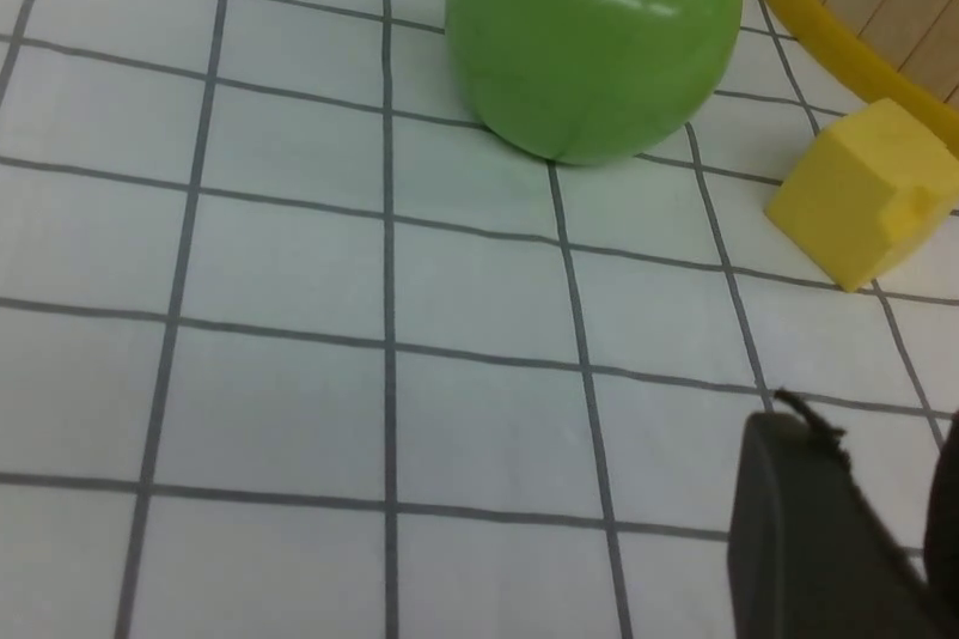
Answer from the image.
Which of the two, the yellow cube or the basket located at column 939, row 8, is further from the camera?
Answer:
The basket
the yellow cube how wide
I need it in millimetres.
Answer:
47 millimeters
